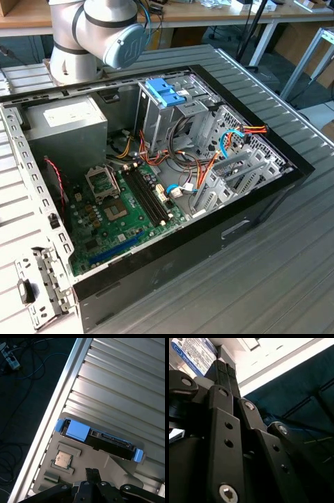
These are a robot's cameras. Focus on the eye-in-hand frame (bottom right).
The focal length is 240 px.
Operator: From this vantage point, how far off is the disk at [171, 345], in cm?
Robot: approximately 18.4 cm
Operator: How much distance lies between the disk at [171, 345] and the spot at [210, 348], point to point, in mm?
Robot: approximately 103 mm
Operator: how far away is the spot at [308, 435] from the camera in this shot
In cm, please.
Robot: approximately 152.3 cm
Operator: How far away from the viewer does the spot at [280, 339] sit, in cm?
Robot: approximately 31.2 cm
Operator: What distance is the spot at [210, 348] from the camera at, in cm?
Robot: approximately 28.3 cm
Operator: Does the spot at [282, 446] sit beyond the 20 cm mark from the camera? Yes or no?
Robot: no
